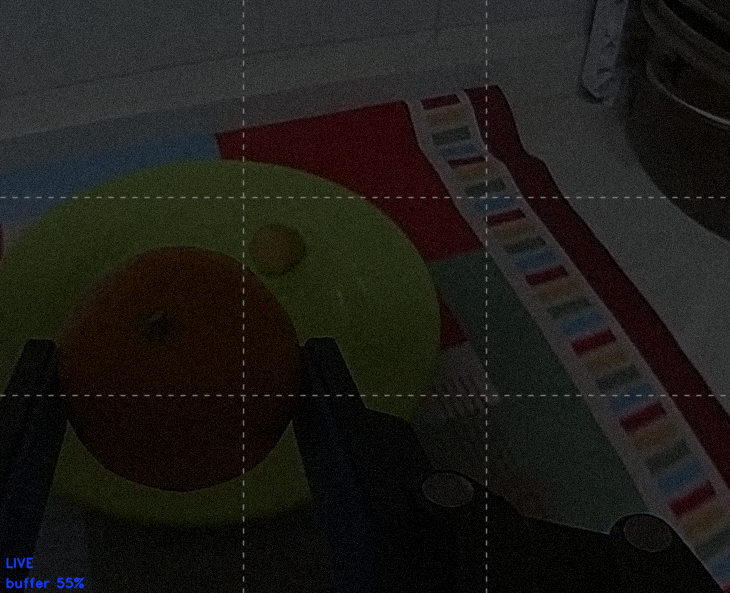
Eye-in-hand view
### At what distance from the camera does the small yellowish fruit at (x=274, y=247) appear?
0.342 m

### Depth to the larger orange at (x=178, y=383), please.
0.100 m

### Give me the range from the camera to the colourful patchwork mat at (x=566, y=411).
0.315 m

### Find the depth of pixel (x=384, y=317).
0.325 m

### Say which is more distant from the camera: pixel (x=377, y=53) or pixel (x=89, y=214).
pixel (x=377, y=53)

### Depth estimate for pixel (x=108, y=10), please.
0.343 m

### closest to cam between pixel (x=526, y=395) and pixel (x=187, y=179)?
pixel (x=526, y=395)

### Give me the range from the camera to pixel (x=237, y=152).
0.401 m

